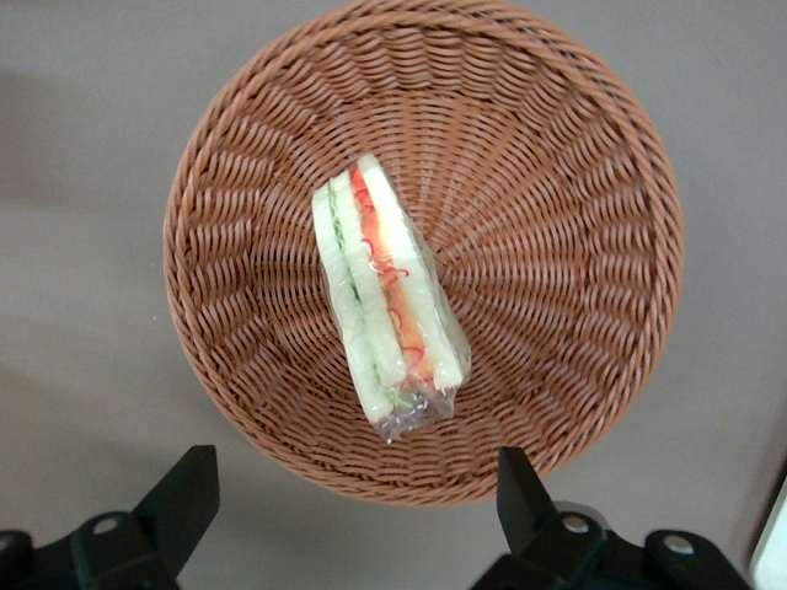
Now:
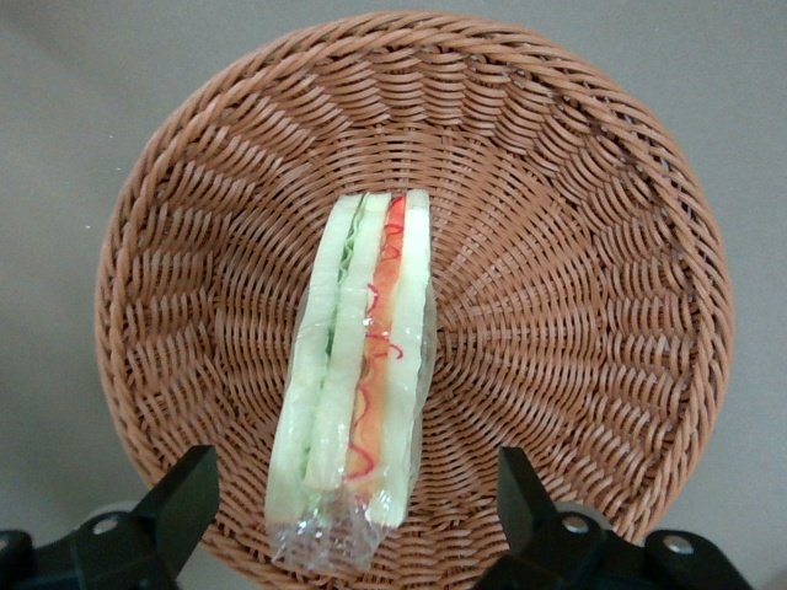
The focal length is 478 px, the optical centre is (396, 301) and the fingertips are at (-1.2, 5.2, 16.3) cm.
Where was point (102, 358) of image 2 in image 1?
[213, 395]
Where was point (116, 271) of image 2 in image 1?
[190, 330]
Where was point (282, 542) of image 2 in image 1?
[387, 428]
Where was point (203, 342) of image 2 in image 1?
[277, 354]
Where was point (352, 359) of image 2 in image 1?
[375, 293]
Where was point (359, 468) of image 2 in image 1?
[414, 358]
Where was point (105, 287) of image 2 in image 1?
[189, 345]
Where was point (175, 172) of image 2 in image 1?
[192, 240]
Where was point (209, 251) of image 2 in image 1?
[245, 285]
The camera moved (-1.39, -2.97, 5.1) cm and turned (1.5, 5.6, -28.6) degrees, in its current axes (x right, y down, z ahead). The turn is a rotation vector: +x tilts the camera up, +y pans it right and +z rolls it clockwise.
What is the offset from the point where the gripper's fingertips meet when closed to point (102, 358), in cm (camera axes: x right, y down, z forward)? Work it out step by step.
In image 1: (213, 395)
Lens distortion: small
Corrected for the turn = (213, 395) rotated by (-1.5, -5.6, 28.6) degrees = (131, 296)
Disparity in y = 296 - 358 = -62 px
Pixels from centre = 296 - 301 = -5 px
Depth = (focal length * move down - pixels from centre * move ahead) / disparity = (478 * (-2.97) - (-5) * 5.1) / (-62) = (-1419.66 - (-25.5)) / (-62) = -1394.16 / (-62) = 22.5 cm
Right of the camera = (x - centre x) * depth / focal length = (102 - 396) * 22.5 / 478 = -13.8 cm
Down from the camera = (y - centre y) * depth / focal length = (358 - 301) * 22.5 / 478 = 2.7 cm
From the fingertips = (right, down, depth) - fingertips = (-13.8, 2.7, 22.5) - (-1.2, 5.2, 16.3) = (-12.6, -2.5, 6.2) cm
Is that point where the fingertips would close? no
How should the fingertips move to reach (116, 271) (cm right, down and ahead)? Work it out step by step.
In image 1: (190, 330)
Lens distortion: small
Corrected for the turn = (190, 330) rotated by (-1.5, -5.6, 28.6) degrees = (143, 225)
Disparity in y = 225 - 271 = -46 px
Pixels from centre = 225 - 301 = -76 px
Depth = (focal length * move down - pixels from centre * move ahead) / disparity = (478 * (-2.97) - (-76) * 5.1) / (-46) = (-1419.66 - (-387.6)) / (-46) = -1032.06 / (-46) = 22.4 cm
Right of the camera ~ -13.3 cm
Down from the camera ~ -1.4 cm
From the fingertips = (right, down, depth) - fingertips = (-13.3, -1.4, 22.4) - (-1.2, 5.2, 16.3) = (-12.1, -6.6, 6.1) cm
Is that point where the fingertips would close? no
